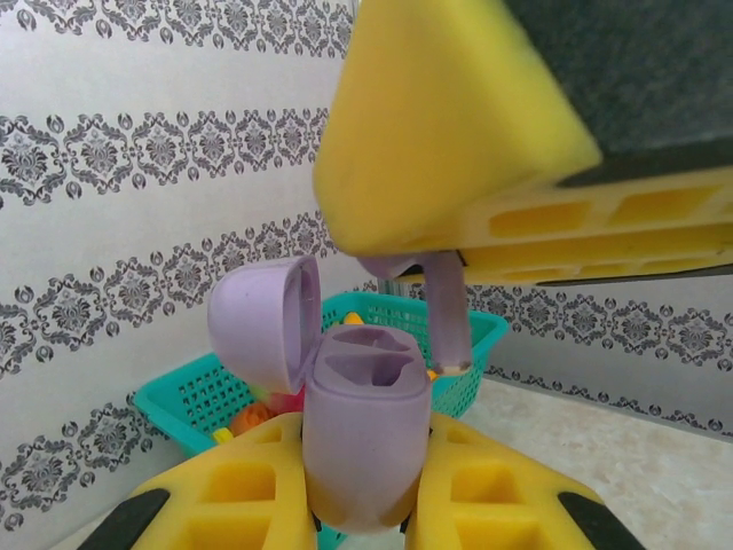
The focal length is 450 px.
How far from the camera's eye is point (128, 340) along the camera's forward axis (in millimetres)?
448

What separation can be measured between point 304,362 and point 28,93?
1.374 feet

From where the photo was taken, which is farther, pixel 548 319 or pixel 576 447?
pixel 548 319

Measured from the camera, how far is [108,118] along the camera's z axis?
1.352 ft

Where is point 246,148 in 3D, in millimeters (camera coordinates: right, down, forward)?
(-132, -154, 530)

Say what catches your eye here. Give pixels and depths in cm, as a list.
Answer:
- lilac charging case (364,425): 6.4 cm

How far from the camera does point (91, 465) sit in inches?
16.97

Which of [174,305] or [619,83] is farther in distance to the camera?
[174,305]

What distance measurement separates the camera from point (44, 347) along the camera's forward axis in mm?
392

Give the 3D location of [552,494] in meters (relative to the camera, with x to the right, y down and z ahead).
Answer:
(0.028, 0.031, 0.065)

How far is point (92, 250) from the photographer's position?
414 millimetres

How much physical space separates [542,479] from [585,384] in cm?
62.0

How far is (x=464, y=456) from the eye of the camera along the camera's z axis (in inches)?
2.98

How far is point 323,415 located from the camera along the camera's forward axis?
0.066 meters

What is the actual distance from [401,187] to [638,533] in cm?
43.9

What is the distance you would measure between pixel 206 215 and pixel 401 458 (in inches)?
18.84

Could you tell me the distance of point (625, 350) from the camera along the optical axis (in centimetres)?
56.4

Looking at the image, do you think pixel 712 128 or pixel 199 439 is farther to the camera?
pixel 199 439
